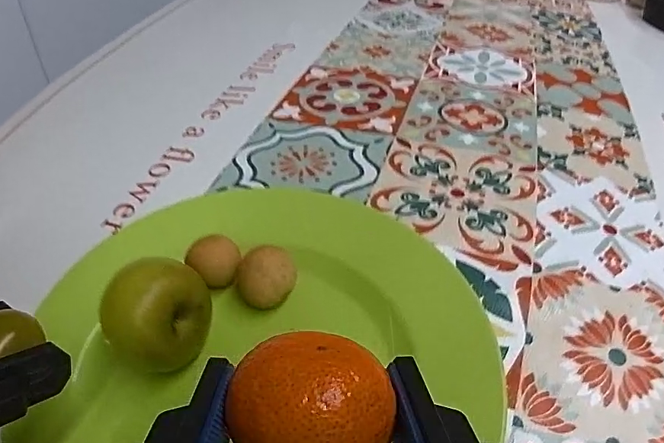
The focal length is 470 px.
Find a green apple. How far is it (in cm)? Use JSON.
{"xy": [157, 302], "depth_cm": 17.7}
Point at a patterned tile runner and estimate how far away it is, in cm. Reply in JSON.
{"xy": [470, 112], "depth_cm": 33.5}
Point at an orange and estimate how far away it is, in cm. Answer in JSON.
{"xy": [309, 398], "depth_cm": 9.5}
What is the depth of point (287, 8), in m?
0.53
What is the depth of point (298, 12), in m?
0.51
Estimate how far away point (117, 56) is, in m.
0.48
